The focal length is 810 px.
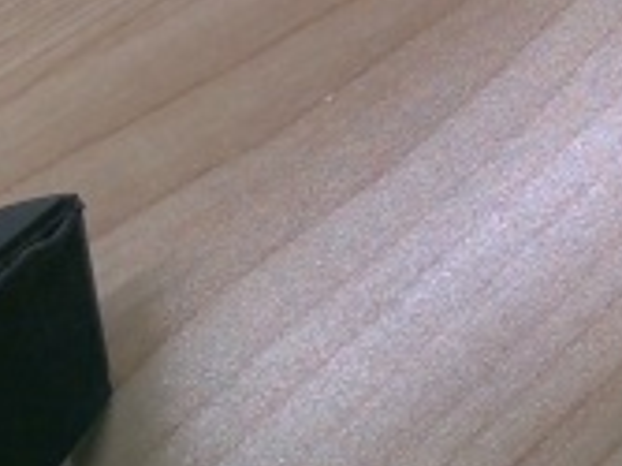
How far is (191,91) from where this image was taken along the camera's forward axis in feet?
0.380

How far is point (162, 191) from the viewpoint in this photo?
110 mm

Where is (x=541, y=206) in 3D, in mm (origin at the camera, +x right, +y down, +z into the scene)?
(30, -3, 101)

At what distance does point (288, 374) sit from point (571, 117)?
0.050 m

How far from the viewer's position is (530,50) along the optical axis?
0.111 meters

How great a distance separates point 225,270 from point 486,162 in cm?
3.6

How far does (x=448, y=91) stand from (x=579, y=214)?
0.082 feet

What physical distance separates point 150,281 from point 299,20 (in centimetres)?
4.3

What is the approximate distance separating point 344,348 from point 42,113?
0.054 m

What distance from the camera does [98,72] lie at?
119 millimetres

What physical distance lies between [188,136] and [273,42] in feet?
0.060

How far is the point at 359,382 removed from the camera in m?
0.096

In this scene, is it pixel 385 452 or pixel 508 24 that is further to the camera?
pixel 508 24

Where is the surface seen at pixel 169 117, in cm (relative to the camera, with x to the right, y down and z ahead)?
(-1.9, -1.6, 11.5)

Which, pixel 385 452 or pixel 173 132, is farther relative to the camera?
pixel 173 132

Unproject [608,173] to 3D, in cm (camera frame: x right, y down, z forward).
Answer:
(3.9, -0.8, 10.2)

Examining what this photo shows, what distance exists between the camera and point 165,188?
110mm

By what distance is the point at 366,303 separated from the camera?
0.100 m

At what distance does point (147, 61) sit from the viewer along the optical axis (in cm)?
11.9

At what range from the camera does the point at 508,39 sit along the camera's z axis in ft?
0.368
